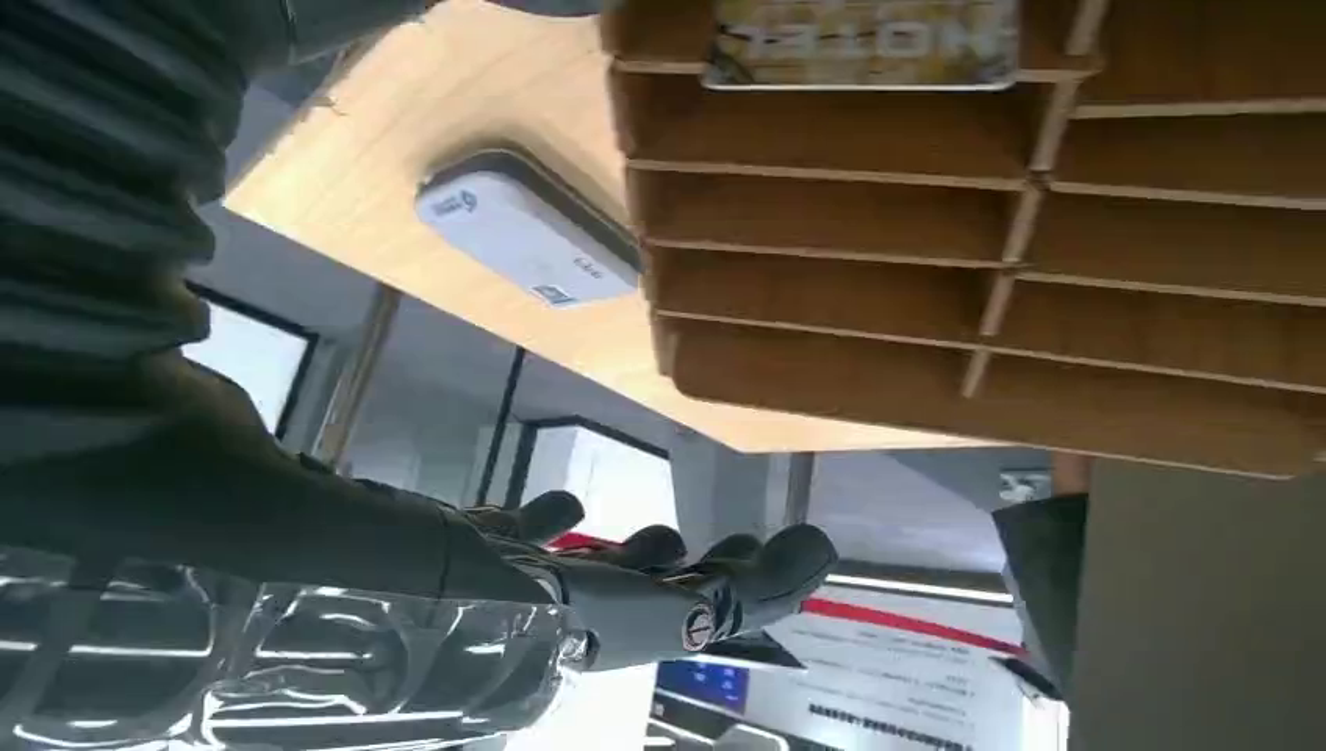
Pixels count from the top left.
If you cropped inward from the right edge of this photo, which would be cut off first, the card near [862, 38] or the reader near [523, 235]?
the card
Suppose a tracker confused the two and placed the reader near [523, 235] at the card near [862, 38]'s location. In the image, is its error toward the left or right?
right
